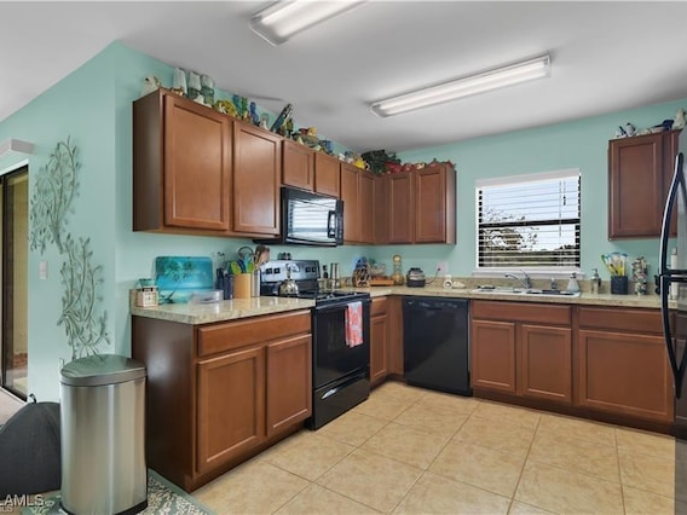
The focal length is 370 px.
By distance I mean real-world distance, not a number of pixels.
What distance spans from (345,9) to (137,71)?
1418mm

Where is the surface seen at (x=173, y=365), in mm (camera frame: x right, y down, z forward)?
(-928, 592, 2035)

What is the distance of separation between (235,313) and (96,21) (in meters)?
1.79

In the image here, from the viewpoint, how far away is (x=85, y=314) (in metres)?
2.44

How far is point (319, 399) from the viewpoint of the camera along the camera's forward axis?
9.05ft

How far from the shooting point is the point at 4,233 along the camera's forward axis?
3667 mm

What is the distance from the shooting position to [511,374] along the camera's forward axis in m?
3.14

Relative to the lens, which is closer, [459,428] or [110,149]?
[110,149]

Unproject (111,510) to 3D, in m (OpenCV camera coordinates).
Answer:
(-1.10, 1.20, 1.76)

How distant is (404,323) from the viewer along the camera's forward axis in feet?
12.2

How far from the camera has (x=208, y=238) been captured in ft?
9.13

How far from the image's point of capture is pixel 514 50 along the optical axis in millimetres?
2317

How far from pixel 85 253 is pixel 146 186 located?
0.68 meters

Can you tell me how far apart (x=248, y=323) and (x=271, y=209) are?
3.32ft

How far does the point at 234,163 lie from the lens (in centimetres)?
257

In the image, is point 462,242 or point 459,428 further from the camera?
point 462,242

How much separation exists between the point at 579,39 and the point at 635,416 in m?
2.61

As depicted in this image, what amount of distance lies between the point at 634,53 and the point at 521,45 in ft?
2.49

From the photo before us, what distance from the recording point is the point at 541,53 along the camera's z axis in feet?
7.69

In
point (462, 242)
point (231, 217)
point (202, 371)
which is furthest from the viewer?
point (462, 242)

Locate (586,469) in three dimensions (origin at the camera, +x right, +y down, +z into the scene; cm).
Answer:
(143, 125, 217)

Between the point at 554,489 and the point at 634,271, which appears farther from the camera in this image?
the point at 634,271

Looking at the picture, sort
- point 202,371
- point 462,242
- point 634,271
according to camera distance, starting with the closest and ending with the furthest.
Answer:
point 202,371
point 634,271
point 462,242
